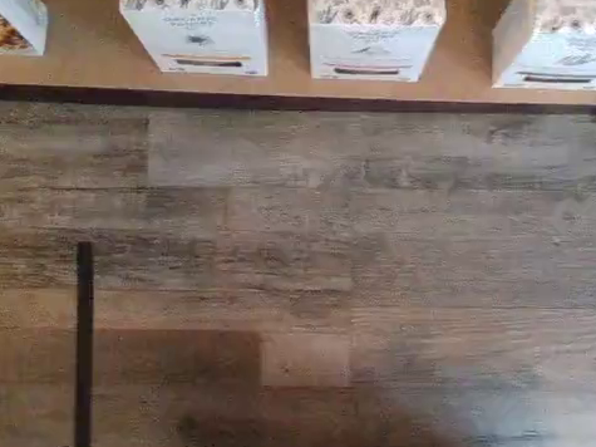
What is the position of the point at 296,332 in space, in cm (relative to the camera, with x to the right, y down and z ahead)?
(-0.2, 12.9, 89.8)

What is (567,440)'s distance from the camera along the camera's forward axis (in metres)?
0.877

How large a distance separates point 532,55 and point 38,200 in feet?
1.928

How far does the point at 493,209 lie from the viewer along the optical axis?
907 mm

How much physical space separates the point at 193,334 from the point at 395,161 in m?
0.320

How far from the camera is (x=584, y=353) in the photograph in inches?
34.94

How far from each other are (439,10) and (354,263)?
33.6 centimetres

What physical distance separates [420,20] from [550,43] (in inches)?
4.93

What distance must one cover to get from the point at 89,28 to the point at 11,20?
0.351ft

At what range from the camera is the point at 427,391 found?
88.6 cm

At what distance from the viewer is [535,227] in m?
0.903

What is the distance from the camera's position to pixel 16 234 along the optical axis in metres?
0.922

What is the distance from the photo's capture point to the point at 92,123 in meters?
0.932

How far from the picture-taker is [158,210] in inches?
36.19

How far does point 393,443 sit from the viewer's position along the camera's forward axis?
88.1cm

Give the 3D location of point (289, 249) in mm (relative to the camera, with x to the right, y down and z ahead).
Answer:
(-11, 31, 908)

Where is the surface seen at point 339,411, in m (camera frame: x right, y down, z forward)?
(0.049, 0.221, 0.887)

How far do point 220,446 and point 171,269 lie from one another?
21.6 centimetres
